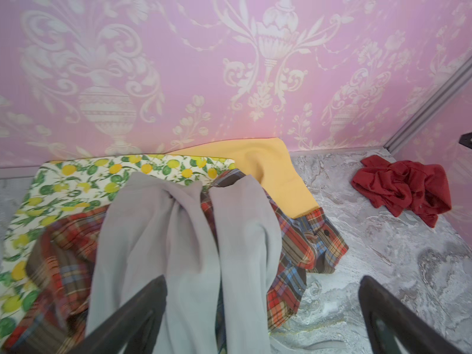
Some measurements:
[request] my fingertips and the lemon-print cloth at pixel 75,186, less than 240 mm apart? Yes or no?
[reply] no
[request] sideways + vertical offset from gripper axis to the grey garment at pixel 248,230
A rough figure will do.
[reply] left 17 mm, down 90 mm
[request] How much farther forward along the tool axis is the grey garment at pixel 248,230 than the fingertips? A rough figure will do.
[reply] 140 mm
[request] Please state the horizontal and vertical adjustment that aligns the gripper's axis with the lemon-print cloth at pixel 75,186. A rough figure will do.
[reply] left 337 mm, down 93 mm
